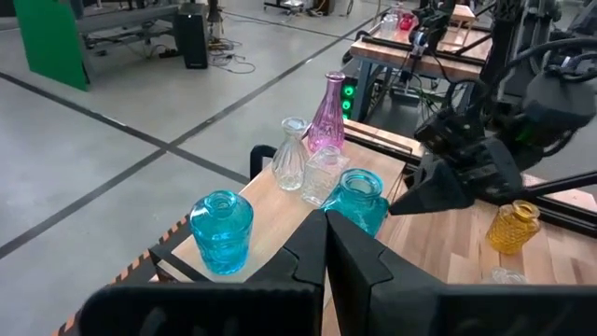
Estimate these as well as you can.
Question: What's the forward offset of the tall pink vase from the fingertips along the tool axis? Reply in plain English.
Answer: About 44.0 centimeters along the axis.

